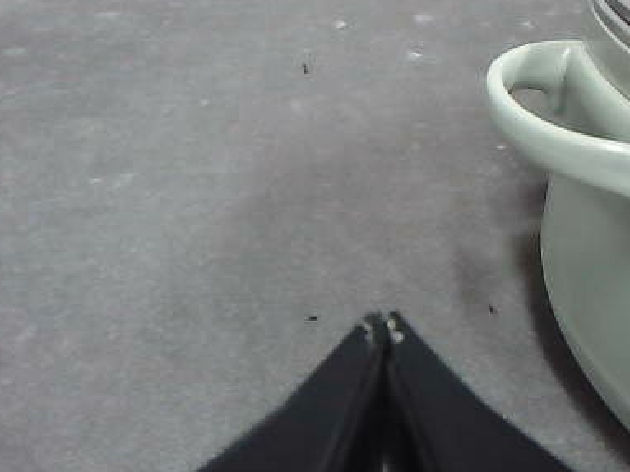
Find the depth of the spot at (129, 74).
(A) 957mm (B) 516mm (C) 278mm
(B)
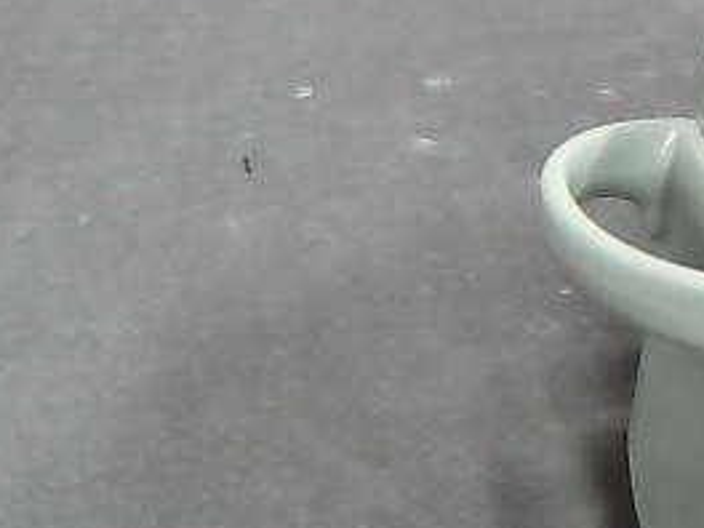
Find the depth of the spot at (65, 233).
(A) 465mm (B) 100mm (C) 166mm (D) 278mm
(A)
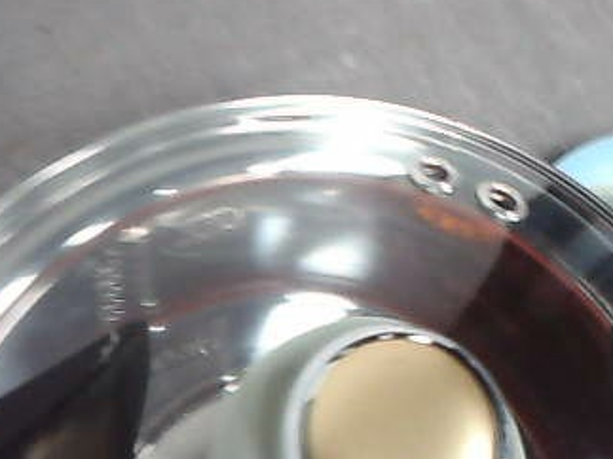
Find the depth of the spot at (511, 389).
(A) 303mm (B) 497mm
(A)
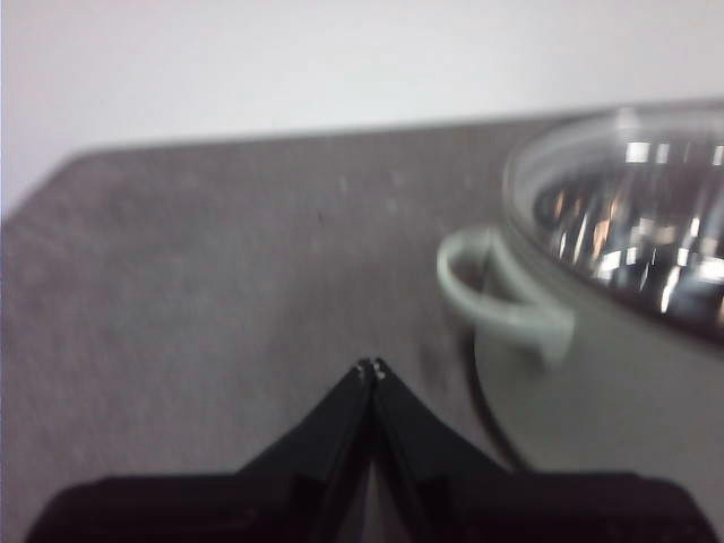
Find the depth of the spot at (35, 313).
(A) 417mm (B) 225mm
(A)
